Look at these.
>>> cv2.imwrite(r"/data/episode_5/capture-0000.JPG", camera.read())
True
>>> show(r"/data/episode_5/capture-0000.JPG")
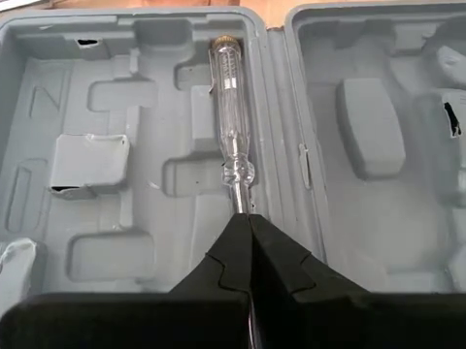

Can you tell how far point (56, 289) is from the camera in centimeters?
10.8 centimeters.
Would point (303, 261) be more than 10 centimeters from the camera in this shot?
No.
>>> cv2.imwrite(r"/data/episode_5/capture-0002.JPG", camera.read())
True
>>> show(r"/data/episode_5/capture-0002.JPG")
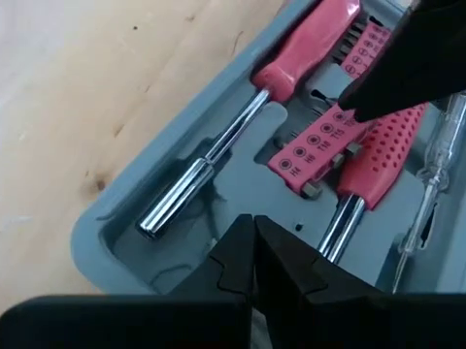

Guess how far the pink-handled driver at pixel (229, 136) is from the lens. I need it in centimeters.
12.2 centimeters.
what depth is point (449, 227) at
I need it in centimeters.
13.9 centimeters.
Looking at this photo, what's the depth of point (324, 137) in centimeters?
13.1 centimeters.
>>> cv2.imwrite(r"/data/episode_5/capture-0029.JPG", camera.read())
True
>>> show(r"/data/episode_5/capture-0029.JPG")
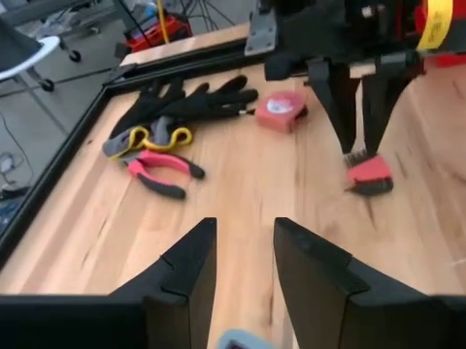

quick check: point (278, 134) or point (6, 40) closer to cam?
Point (278, 134).
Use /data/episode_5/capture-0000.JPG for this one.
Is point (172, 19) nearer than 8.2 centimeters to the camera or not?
No.
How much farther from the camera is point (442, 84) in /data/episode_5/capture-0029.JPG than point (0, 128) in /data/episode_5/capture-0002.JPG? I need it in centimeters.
27.6 centimeters.
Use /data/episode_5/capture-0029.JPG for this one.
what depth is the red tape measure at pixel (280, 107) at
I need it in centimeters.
40.8 centimeters.
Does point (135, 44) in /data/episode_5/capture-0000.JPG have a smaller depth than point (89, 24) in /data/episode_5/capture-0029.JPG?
Yes.
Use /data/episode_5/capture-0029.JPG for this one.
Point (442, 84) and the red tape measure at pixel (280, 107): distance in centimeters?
19.1 centimeters.
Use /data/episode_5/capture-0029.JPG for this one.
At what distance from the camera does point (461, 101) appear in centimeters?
35.2 centimeters.
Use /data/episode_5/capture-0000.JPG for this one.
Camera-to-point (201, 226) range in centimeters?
11.3 centimeters.
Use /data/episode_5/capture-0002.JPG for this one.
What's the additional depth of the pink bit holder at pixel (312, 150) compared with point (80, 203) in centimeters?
2.3 centimeters.
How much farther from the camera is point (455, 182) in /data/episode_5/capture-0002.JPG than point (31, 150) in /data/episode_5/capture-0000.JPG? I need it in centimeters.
2.5 centimeters.
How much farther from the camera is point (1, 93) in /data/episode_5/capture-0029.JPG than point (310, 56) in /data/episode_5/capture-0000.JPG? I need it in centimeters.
353.6 centimeters.
